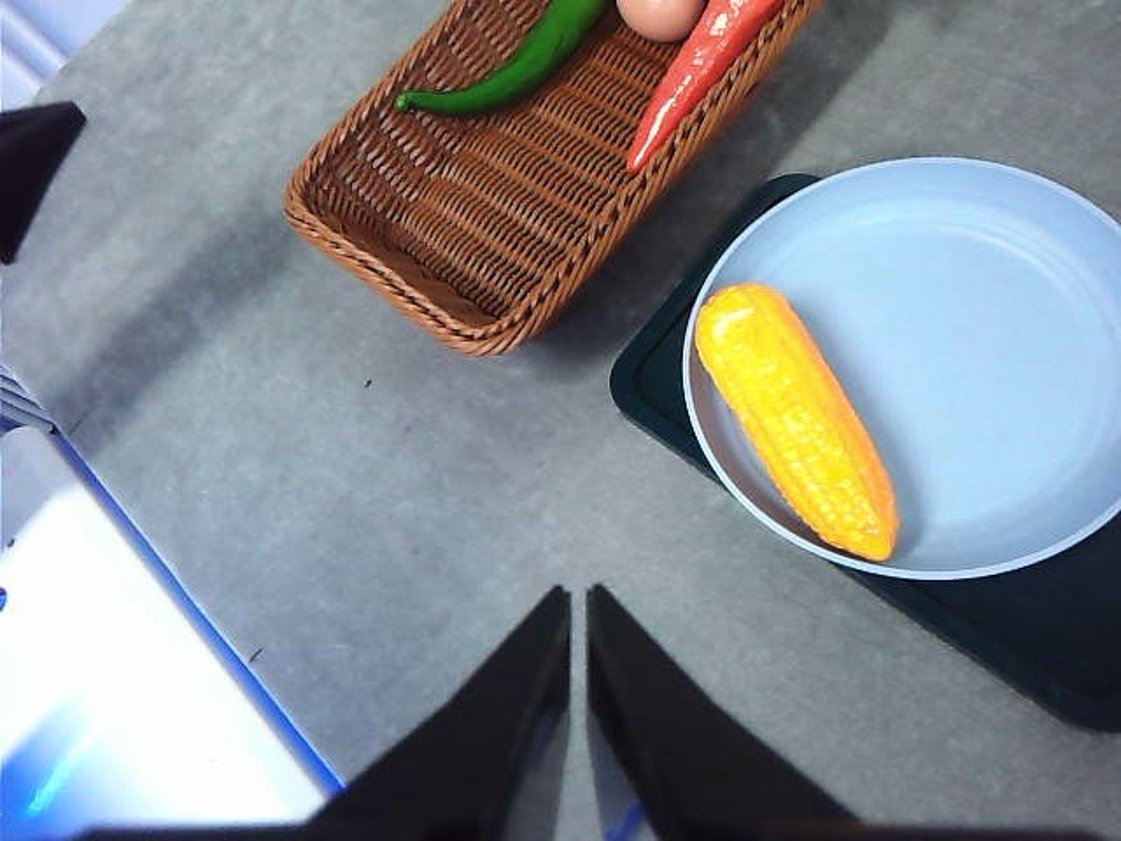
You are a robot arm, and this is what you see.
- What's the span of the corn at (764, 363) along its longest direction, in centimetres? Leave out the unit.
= 13.1
